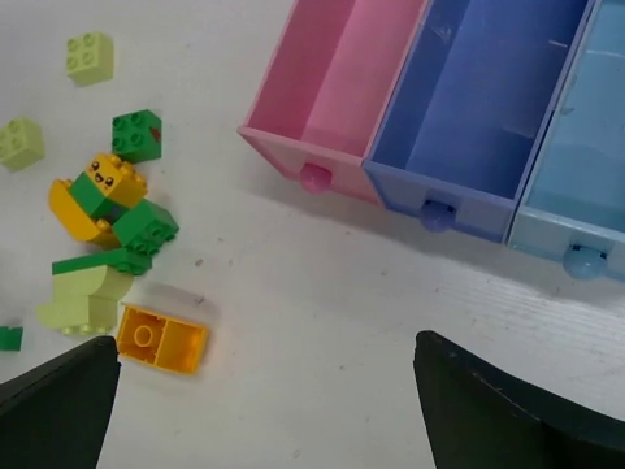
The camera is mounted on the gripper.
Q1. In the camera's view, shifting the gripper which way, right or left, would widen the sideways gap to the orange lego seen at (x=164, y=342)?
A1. right

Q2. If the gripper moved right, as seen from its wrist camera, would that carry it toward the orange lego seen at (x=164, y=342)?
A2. no

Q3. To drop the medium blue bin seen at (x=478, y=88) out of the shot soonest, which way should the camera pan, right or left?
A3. left

